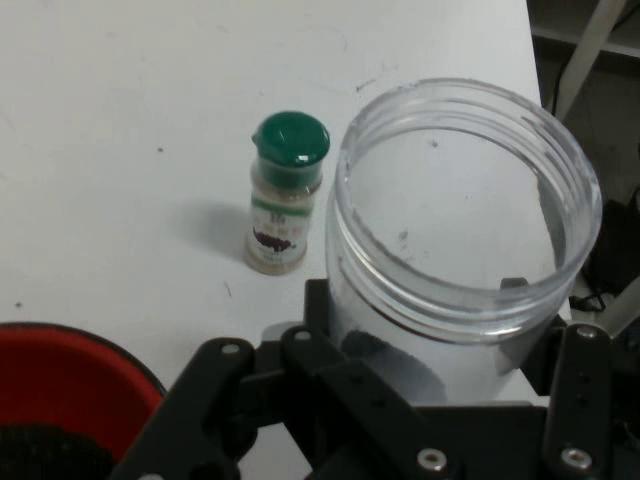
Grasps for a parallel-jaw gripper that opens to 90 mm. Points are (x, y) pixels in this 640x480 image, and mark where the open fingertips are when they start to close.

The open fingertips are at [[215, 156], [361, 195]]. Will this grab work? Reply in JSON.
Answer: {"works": true}

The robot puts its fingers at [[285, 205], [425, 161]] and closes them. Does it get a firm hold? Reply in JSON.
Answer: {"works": false, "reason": "finger_hits_object"}

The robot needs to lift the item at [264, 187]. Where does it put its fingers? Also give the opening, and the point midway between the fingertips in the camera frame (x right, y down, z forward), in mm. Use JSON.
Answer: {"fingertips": [[229, 169], [344, 182]], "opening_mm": 61, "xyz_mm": [-18, -33, 318]}

